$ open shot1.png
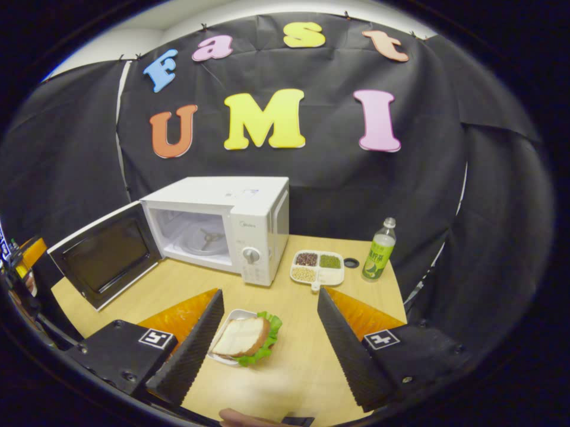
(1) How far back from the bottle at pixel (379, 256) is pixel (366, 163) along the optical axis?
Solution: 20.2 cm, approximately.
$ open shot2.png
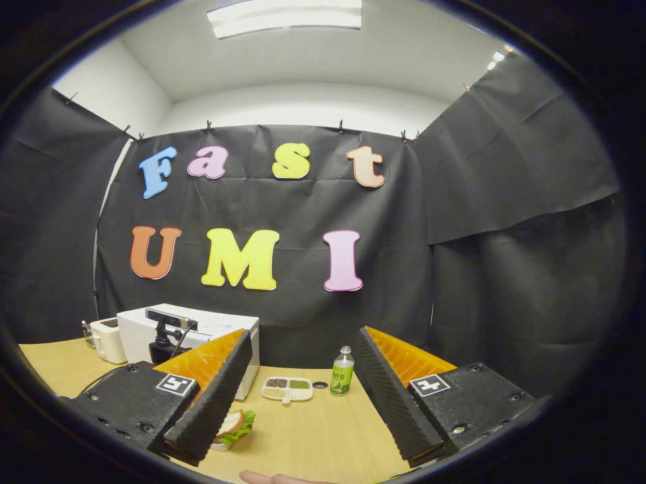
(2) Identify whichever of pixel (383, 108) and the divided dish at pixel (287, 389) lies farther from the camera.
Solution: Pixel (383, 108) lies farther out.
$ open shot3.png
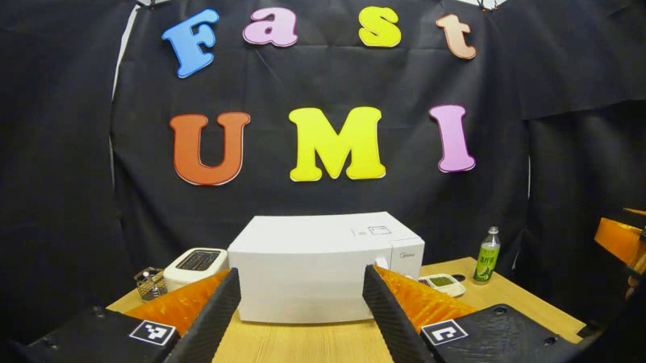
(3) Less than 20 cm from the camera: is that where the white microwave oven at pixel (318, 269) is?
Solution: No
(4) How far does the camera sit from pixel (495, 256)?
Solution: Pixel (495, 256) sits about 56.5 cm away.
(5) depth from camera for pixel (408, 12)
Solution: That's 85.4 cm.
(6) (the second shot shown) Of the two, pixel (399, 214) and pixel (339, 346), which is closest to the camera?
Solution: Pixel (339, 346) is closer to the camera.
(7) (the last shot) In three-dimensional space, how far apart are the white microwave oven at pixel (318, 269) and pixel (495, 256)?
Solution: That's roughly 49.5 cm.
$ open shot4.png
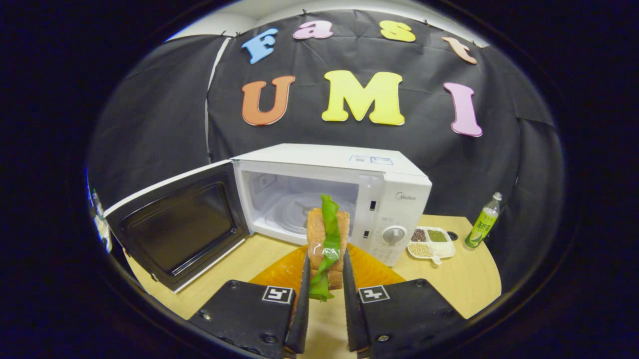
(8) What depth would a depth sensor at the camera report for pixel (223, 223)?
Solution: I'd say 33.5 cm.
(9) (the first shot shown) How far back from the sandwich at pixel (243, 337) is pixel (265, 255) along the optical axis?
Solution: Depth difference is 19.6 cm.
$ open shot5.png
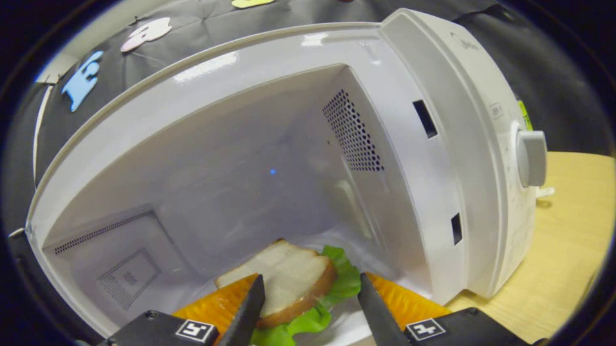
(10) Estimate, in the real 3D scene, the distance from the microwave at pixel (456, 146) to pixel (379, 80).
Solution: The distance is about 5.9 cm.
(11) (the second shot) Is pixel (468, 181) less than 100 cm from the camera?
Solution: Yes
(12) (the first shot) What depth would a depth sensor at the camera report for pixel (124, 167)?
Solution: 80.8 cm.
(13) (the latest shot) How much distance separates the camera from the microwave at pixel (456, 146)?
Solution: 9.3 cm from the camera.
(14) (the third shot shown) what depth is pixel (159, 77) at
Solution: I'd say 76.2 cm.
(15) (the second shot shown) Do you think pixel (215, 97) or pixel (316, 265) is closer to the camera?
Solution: Pixel (316, 265) is nearer.
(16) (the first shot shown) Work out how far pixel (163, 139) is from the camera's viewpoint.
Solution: Around 71.3 cm.
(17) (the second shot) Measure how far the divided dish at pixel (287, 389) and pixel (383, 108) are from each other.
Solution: Close to 187.5 cm.
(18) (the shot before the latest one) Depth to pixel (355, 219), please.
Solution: It's about 30.8 cm away.
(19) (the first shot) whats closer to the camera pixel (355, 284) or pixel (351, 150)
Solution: Pixel (355, 284), by the look of it.
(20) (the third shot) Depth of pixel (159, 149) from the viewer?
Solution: Pixel (159, 149) sits about 77.9 cm away.
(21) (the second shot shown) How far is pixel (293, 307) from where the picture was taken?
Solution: Its depth is about 84.5 cm.
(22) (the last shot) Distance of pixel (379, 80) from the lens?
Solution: About 9.5 cm from the camera.
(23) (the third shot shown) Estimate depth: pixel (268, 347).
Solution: 38.8 cm or so.
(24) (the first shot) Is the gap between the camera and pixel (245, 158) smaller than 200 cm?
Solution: Yes
